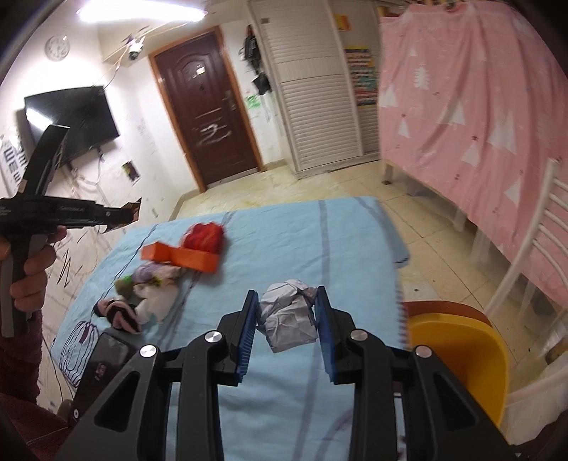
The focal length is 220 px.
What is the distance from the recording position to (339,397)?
12.6 centimetres

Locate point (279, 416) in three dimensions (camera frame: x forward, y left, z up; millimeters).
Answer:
(125, 4, -130)

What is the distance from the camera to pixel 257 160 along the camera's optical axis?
2.60m

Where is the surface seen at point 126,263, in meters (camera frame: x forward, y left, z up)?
(0.351, 0.319, -0.042)

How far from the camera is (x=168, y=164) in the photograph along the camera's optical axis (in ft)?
7.76

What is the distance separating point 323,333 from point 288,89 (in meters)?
2.12

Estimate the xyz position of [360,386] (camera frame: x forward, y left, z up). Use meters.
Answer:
(0.057, -0.025, -0.047)

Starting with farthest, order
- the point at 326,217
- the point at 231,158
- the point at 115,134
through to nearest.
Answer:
the point at 231,158
the point at 115,134
the point at 326,217

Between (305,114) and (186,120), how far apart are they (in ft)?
4.73

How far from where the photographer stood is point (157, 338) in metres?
0.20

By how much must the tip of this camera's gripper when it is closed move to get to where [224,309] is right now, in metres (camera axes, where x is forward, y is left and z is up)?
(0.091, 0.066, -0.036)

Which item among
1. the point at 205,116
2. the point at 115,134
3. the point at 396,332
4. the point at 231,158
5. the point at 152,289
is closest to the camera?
the point at 396,332

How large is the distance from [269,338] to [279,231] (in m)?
0.22

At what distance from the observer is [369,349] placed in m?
0.07

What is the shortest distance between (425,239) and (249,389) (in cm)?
139.4

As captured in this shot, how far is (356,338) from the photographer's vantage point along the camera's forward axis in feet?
0.24

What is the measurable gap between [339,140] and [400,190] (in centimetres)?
85.5

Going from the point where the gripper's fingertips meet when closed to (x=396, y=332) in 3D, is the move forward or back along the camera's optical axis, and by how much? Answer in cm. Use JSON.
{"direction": "forward", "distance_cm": 2.8}

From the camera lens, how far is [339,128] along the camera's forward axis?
1.97 metres

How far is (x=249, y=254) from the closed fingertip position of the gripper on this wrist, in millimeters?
162

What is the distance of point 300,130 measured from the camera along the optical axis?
1.92 metres

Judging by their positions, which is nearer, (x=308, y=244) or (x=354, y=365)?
(x=354, y=365)

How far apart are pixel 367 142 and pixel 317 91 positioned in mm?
817

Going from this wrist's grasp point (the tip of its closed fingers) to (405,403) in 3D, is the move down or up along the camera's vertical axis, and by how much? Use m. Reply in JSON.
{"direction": "down", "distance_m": 0.022}

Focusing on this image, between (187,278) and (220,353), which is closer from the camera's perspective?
(220,353)

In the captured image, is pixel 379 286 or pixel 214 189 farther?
pixel 214 189

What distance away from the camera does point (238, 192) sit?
7.806 feet
